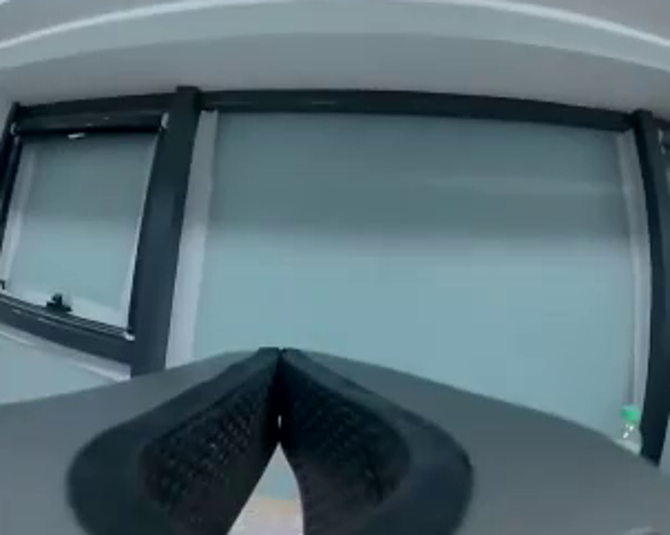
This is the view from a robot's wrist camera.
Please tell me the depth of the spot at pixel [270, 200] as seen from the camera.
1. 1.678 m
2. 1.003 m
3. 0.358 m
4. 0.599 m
2
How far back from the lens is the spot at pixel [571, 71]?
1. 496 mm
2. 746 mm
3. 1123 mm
2
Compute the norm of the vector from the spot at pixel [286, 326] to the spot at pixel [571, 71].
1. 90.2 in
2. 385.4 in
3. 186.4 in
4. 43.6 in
4
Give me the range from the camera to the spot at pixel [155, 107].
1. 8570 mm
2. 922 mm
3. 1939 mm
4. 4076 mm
2
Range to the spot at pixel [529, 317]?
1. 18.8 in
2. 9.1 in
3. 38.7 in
3
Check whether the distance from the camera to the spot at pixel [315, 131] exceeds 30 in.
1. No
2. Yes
2
